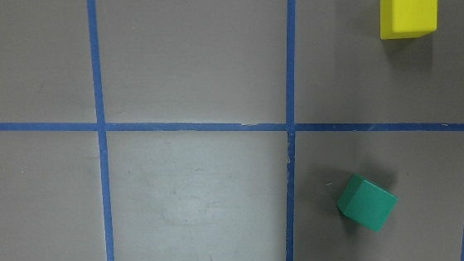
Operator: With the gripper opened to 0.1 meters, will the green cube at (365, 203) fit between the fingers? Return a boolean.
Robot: true
